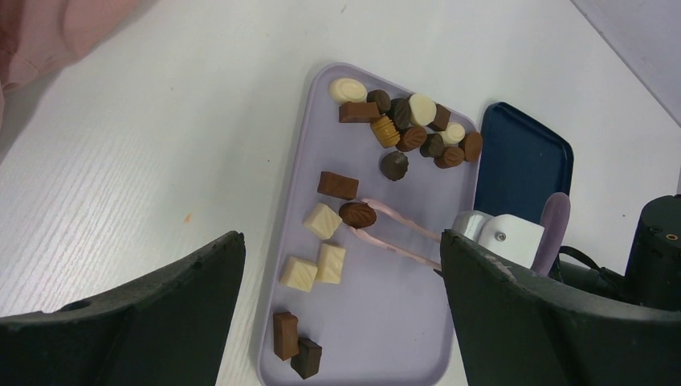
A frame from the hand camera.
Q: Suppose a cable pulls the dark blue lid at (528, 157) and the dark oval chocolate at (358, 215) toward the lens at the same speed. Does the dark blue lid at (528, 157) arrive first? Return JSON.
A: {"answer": "no"}
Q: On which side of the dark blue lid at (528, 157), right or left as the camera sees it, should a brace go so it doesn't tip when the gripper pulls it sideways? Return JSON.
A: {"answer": "left"}
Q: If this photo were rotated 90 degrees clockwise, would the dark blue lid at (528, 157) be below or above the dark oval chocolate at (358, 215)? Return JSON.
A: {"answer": "below"}
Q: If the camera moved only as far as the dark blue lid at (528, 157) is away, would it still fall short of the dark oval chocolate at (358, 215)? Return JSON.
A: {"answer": "no"}
